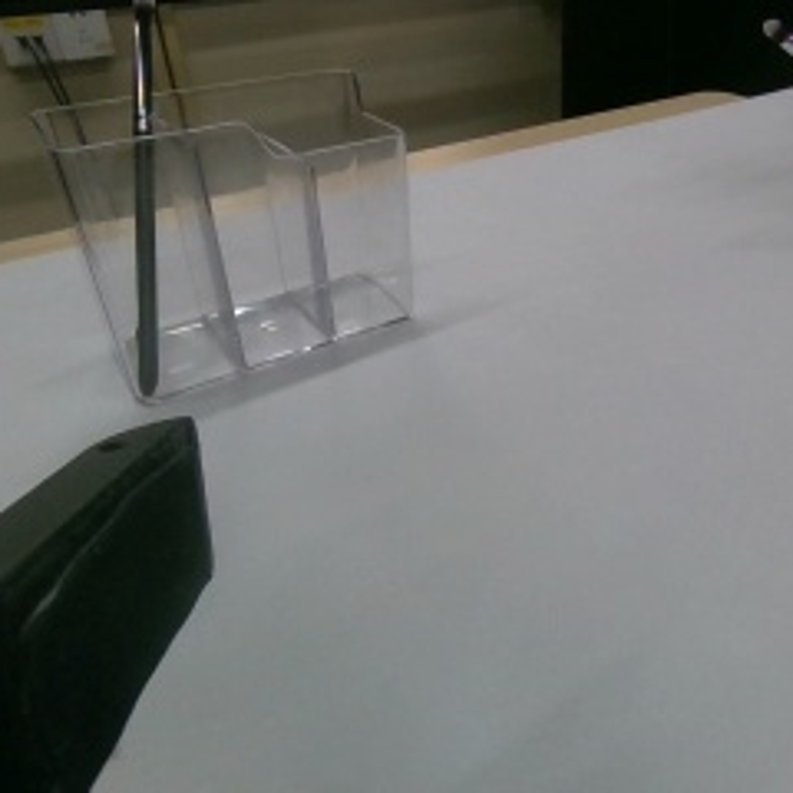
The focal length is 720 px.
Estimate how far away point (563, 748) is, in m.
0.173
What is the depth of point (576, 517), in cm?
23.6
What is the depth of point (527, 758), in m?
0.171
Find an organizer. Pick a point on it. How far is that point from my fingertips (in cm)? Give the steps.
Where the fingertips would meet: at (531, 443), depth: about 11.4 cm
Organizer: at (282, 236), depth: about 27.9 cm
Forward = object depth - fingertip depth = 27.9 - 11.4 = 16.5 cm
Right of the fingertips: about -8.3 cm
Down from the fingertips: about -7.0 cm
Distance = sqrt(forward^2 + right^2 + down^2) = sqrt(16.5^2 + (-8.3)^2 + (-7.0)^2) = 19.8 cm
